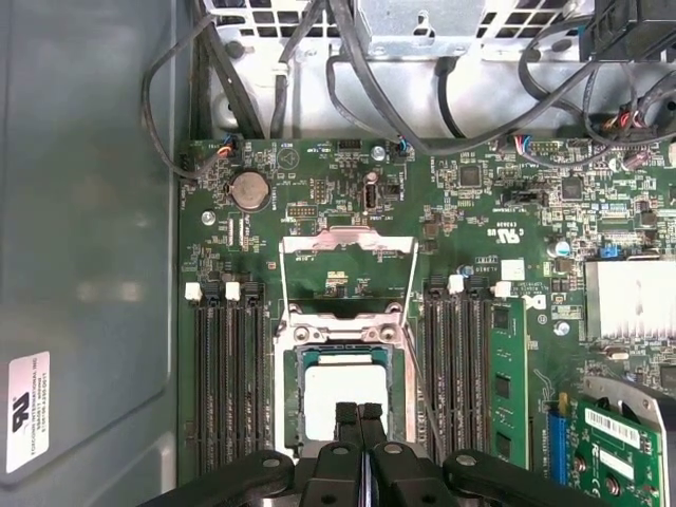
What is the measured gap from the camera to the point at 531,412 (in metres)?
0.229

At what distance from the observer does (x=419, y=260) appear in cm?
23.2

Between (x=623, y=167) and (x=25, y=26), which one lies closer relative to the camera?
(x=25, y=26)

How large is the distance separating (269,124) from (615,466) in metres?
0.246

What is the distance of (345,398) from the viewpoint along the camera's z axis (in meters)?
0.218

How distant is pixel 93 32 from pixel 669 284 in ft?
0.971

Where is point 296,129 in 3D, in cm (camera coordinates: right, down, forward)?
(-2.3, -7.7, 25.0)

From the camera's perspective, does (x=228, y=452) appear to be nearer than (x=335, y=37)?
Yes

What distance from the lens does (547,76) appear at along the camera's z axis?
0.836 ft

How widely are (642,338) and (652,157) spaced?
10.3cm

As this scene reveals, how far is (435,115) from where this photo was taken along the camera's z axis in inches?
9.78

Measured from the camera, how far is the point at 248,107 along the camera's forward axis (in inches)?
9.61

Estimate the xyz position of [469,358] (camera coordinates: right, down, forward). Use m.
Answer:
(0.073, 0.054, 0.226)

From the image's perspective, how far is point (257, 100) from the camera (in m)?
0.254

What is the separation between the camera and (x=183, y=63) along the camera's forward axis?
237 millimetres

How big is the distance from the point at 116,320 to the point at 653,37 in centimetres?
25.2

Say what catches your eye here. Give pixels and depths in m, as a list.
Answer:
- green card [623, 429]: 0.176 m
- white sticker [26, 411]: 0.117 m
- cpu cover [350, 236]: 0.230 m

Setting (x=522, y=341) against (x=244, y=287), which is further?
(x=244, y=287)
